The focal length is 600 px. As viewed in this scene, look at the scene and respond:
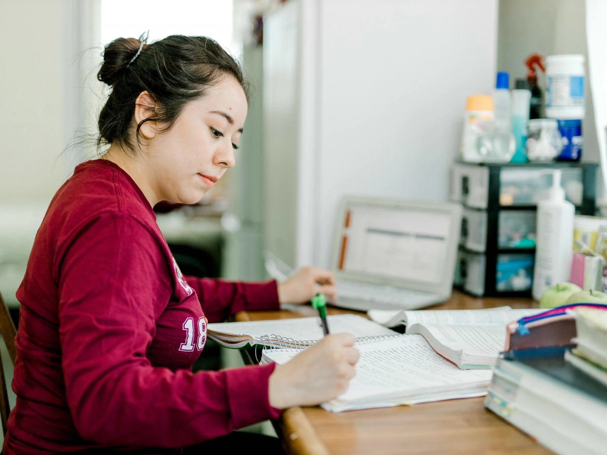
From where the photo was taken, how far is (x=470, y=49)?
5.01 ft

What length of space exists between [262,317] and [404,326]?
0.29m

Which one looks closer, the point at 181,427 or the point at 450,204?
the point at 181,427

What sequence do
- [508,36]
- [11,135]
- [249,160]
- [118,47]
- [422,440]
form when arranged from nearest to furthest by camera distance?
[422,440], [118,47], [508,36], [11,135], [249,160]

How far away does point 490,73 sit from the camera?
1.54m

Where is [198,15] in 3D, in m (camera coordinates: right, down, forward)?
(-0.52, -1.06, 3.02)

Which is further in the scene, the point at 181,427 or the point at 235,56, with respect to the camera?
the point at 235,56

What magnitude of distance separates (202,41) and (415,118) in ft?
2.45

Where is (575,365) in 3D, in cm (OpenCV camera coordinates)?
(29, 15, 65)

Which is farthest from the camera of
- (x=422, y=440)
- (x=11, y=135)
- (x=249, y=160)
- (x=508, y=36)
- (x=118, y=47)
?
(x=249, y=160)

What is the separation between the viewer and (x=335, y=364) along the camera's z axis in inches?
27.2

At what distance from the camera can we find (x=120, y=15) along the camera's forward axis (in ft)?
8.28

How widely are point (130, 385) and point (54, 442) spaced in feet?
0.76

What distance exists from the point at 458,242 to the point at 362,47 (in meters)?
0.54

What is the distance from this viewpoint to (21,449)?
31.7 inches

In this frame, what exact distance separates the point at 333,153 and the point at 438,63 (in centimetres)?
35

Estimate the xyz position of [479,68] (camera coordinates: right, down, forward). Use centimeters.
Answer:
(45, -41, 154)

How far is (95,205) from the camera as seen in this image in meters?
0.74

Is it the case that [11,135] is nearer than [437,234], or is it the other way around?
[437,234]

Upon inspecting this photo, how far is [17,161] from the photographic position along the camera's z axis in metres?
2.24

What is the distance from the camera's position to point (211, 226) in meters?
2.88

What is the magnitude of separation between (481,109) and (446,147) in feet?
0.60

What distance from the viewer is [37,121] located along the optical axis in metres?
2.22
